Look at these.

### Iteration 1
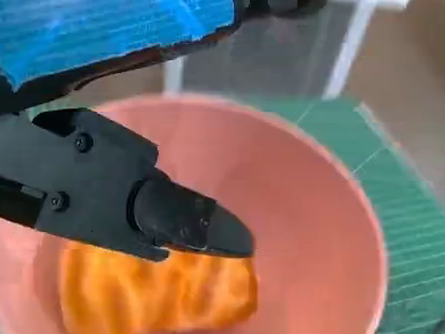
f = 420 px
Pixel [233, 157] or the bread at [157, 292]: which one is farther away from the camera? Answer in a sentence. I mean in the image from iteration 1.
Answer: Between pixel [233, 157] and the bread at [157, 292], the object deeper in the scene is pixel [233, 157].

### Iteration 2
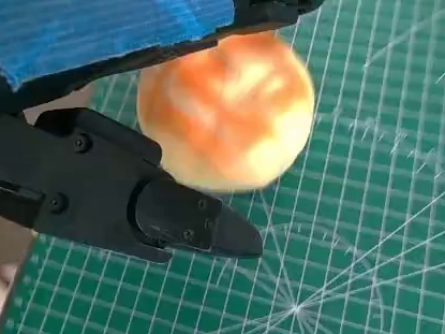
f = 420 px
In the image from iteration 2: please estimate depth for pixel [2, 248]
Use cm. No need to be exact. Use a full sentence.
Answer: The distance between the camera and pixel [2, 248] comes out to 21 centimeters.
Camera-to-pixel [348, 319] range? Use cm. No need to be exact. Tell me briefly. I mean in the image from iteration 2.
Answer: Pixel [348, 319] lies at roughly 17 centimeters from the camera.

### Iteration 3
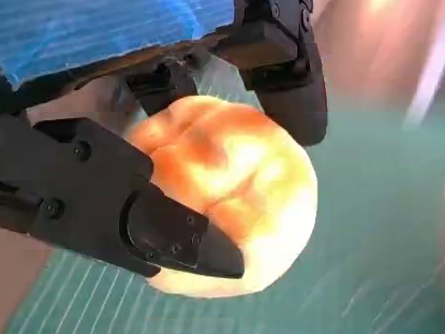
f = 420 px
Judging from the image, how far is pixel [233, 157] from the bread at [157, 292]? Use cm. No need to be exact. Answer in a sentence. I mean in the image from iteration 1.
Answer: In the real scene, pixel [233, 157] and the bread at [157, 292] are separated by 11 centimeters, point to point.
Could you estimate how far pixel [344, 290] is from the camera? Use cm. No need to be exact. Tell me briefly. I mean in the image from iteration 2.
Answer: The z-distance from the camera to pixel [344, 290] is 17 centimeters.
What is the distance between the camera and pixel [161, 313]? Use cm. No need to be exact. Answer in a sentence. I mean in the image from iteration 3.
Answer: Relative to the camera, pixel [161, 313] sits at a depth of 26 centimeters.
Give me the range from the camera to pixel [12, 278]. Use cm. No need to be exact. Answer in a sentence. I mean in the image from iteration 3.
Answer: Relative to the camera, pixel [12, 278] sits at a depth of 28 centimeters.
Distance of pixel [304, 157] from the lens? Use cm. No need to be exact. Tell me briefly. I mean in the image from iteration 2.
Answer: Pixel [304, 157] sits 19 centimeters from the camera.
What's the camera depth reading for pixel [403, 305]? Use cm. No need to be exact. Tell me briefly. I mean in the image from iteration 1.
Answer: The camera depth at pixel [403, 305] is 30 centimeters.
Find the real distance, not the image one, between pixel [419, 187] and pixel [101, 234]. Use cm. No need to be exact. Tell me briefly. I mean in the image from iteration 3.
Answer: Straight-line distance, pixel [419, 187] to pixel [101, 234]: 31 centimeters.
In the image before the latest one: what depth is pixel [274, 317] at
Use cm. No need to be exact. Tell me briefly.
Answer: The camera sees pixel [274, 317] at a depth of 18 centimeters.
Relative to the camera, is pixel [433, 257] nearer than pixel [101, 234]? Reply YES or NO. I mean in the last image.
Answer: NO
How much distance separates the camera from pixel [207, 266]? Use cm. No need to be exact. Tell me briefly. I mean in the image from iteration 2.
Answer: Pixel [207, 266] appears at a camera distance of 19 centimeters.
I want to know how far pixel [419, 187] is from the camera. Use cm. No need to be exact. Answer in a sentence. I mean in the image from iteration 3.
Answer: Seen from the camera, pixel [419, 187] lies at a depth of 34 centimeters.
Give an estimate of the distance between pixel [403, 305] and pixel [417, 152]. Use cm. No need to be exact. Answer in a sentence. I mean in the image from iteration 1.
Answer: The vector from pixel [403, 305] to pixel [417, 152] has a length of 160 centimeters.
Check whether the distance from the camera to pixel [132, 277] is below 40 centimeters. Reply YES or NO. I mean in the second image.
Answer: YES
